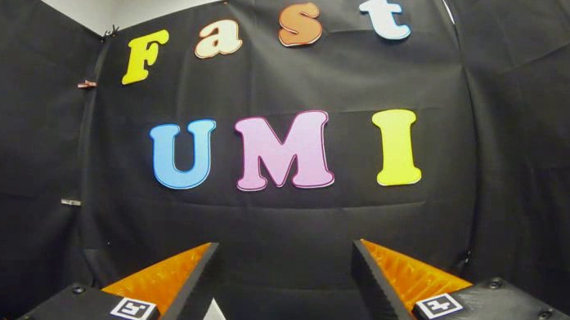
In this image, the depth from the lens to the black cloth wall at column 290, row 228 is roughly 90 cm.
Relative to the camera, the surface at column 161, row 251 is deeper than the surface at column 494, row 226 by 33 cm.
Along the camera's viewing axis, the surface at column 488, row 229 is 71 cm out.
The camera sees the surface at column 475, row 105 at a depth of 79 cm.
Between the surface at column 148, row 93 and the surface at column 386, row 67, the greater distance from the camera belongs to the surface at column 148, row 93.
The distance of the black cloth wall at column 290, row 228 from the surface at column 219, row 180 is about 33 cm.
